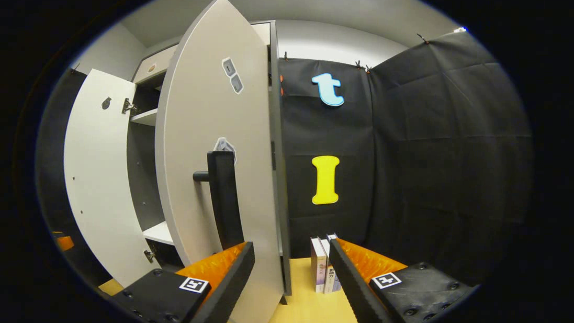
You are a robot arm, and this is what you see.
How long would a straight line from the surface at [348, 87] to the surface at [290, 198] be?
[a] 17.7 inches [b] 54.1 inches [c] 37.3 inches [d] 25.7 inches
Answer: c
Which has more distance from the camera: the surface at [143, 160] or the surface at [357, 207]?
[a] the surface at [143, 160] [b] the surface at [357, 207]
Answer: b
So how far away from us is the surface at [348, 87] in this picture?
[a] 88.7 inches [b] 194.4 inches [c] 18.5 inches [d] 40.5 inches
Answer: d
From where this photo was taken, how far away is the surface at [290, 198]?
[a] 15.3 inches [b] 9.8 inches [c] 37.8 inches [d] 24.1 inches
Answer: c
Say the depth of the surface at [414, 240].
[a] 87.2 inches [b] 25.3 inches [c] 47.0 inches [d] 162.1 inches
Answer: b
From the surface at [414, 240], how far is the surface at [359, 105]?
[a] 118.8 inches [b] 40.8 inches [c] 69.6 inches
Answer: b
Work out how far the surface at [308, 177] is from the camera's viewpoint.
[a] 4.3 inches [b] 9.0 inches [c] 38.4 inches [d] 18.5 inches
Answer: c
